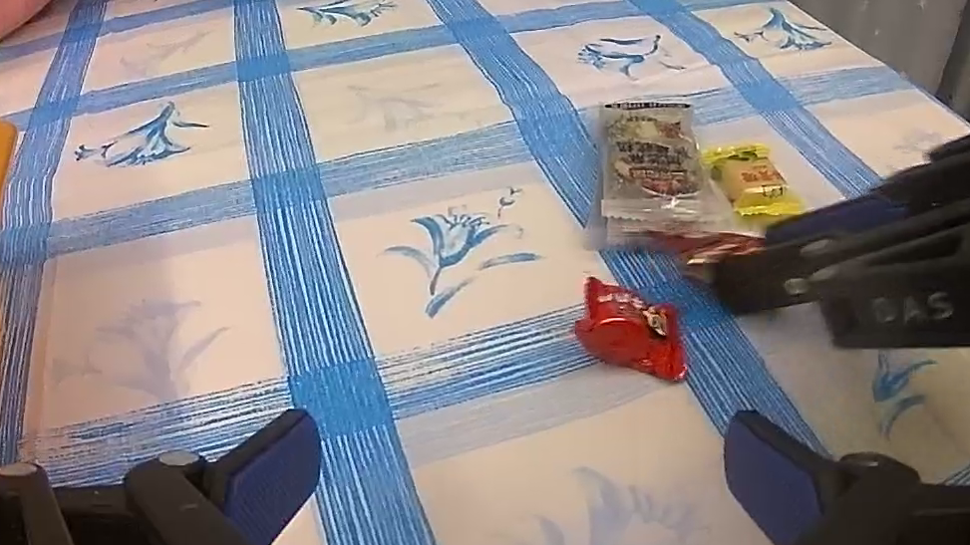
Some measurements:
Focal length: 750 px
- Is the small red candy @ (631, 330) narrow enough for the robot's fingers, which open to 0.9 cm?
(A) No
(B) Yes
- (A) No
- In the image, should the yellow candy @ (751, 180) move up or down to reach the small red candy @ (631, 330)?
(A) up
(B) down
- (B) down
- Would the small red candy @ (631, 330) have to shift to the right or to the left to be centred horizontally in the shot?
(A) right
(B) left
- (B) left
